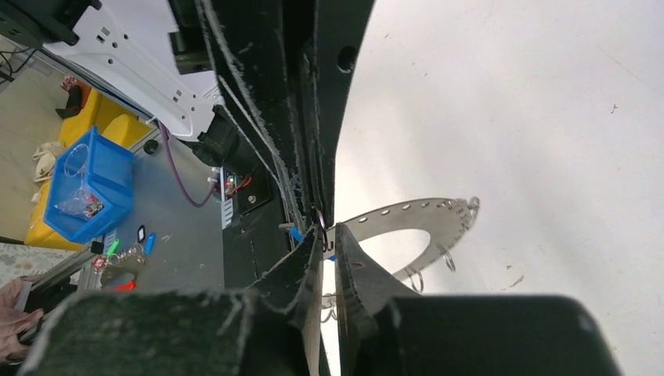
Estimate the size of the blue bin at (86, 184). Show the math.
True span ≈ 24.5 cm
Edges: (57, 231), (123, 148)
Span in the image = √((123 - 57)² + (231 - 148)²) = 106 px
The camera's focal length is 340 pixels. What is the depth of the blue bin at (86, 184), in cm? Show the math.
Distance from the camera = focal length · true span / span in the image = 340 · 24.5 / 106 = 78.6 cm
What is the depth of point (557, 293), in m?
0.318
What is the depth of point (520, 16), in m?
0.469
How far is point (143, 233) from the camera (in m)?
0.723
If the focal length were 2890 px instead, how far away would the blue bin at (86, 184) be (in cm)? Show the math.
Distance from the camera = focal length · true span / span in the image = 2890 · 24.5 / 106 = 668.0 cm
